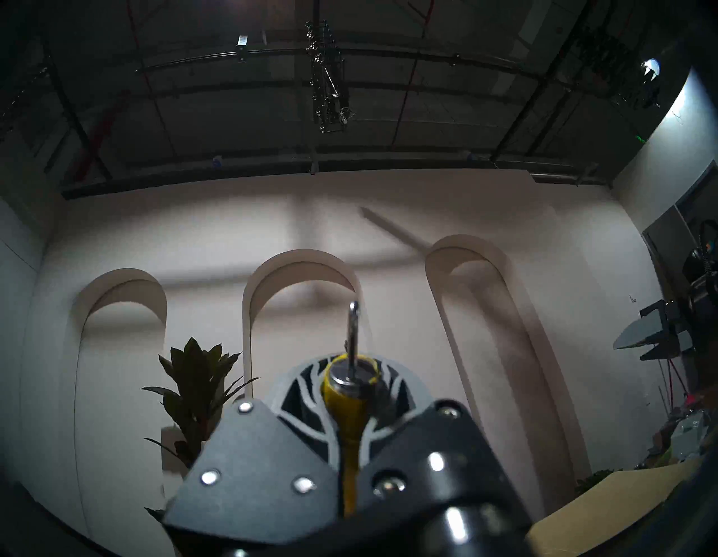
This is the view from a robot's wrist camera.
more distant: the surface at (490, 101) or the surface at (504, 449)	The surface at (490, 101)
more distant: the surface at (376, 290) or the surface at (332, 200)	The surface at (332, 200)
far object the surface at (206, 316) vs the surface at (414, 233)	The surface at (414, 233)
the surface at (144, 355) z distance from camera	1.7 m
